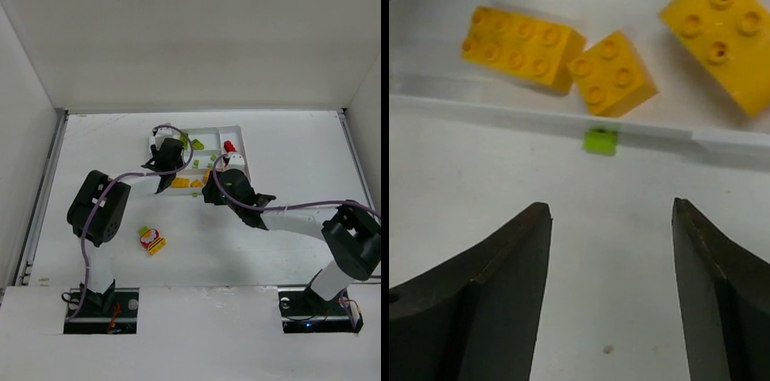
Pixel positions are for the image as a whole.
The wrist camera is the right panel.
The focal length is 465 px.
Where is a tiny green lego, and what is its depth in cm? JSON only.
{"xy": [600, 139], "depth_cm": 23.5}
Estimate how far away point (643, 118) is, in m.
0.231
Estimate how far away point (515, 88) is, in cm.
26.3
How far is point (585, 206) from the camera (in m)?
0.242
